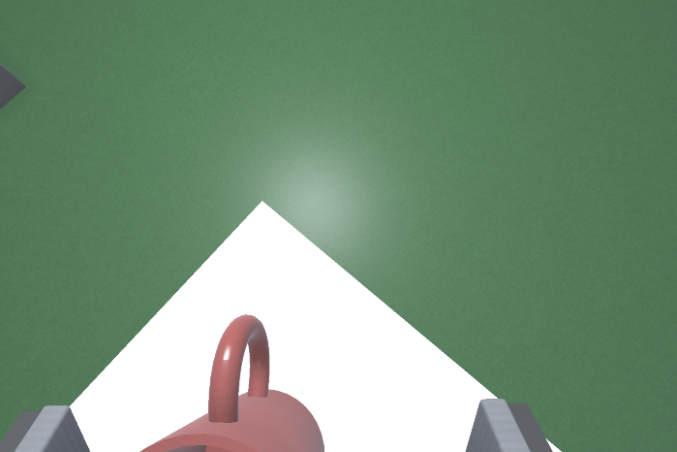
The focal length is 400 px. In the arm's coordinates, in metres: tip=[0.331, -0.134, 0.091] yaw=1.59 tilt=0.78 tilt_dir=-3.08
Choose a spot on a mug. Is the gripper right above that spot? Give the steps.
Mug: at (260, 419)
Going straight down, the gripper lands at: (306, 386)
Error right in the image ≈ -0.012 m
Error up in the image ≈ -0.003 m
Image right, in the arm's axes = (cos(yaw), sin(yaw)) = (cos(1.59), sin(1.59)) = (-0.019, 1.000)
Image up, in the arm's axes = (-sin(yaw), cos(yaw)) = (-1.000, -0.019)
Move = error right * image right + error up * image up = -0.012 * (-0.019, 1.000) + (-0.003) * (-1.000, -0.019) = (0.003, -0.012) m
Goal = tip + move = (0.331, -0.134) + (0.003, -0.012) = (0.334, -0.146) m
Length of the move = sqrt(0.003^2 + (-0.012)^2) = 0.012 m
Lined up (within 0.02 m)? 0.012 < 0.02, so yes
